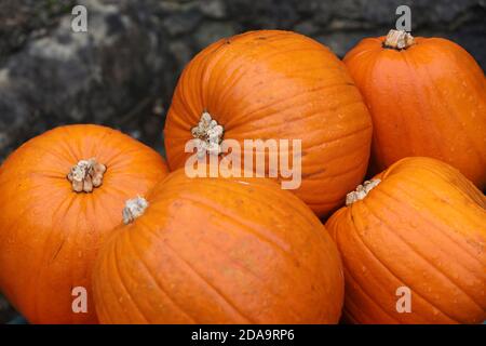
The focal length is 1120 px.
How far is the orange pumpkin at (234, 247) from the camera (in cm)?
98.9
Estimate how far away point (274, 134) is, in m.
1.12
